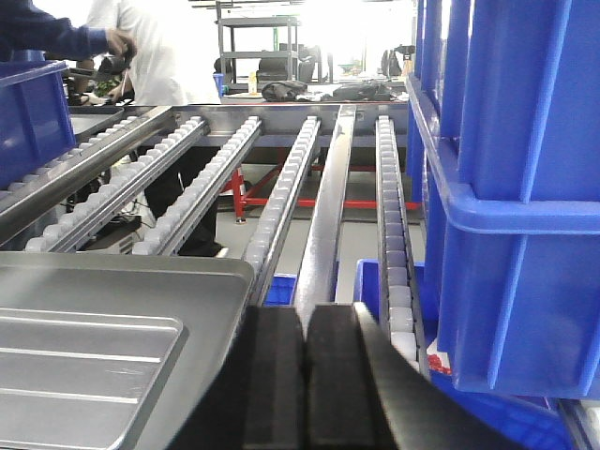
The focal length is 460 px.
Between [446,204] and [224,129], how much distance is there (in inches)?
35.48

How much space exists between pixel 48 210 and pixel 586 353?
77.2 centimetres

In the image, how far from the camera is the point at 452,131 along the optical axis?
0.391 m

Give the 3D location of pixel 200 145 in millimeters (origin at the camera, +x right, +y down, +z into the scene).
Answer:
(-243, -157, 1135)

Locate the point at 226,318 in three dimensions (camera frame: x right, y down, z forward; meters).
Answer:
(-0.064, 0.095, 0.406)

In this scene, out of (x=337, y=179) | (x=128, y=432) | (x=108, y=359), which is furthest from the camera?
(x=337, y=179)

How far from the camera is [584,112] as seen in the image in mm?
257

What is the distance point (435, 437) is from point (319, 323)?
4.1 cm

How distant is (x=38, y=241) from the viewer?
1.945 feet

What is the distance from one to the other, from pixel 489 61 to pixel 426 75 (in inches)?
12.93

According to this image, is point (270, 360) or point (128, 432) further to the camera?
point (128, 432)

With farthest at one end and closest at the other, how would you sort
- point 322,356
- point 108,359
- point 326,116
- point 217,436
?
point 326,116, point 108,359, point 322,356, point 217,436

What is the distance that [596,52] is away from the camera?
0.244 meters

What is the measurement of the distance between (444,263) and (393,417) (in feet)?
0.954

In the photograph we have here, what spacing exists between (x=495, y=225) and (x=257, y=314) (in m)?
0.210

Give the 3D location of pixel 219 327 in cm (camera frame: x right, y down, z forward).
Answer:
(-6.8, 10.1, 39.7)

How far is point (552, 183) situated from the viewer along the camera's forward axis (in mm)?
277

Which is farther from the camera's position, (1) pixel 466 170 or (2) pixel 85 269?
(2) pixel 85 269

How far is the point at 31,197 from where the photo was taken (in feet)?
2.394

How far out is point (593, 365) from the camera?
0.319 meters

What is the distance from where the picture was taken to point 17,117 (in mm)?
813

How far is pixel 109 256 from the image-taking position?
493 mm

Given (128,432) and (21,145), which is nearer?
(128,432)
